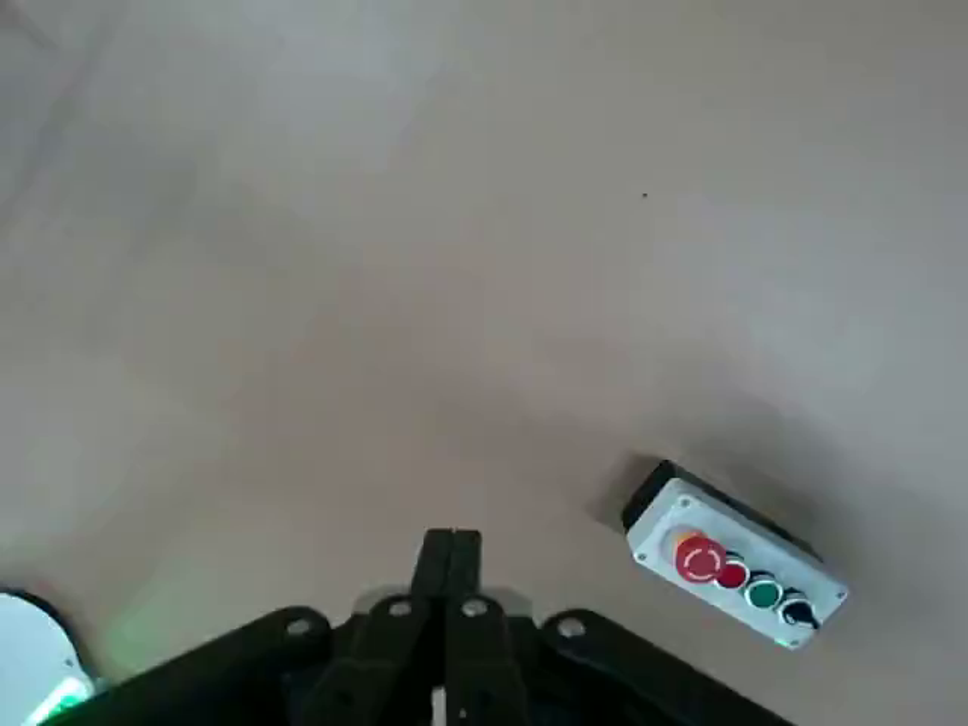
Grasp planning: width of the large red button at x=701, y=555, in mm? Roughly is fine. Spell it out. Thirty-seven millimetres
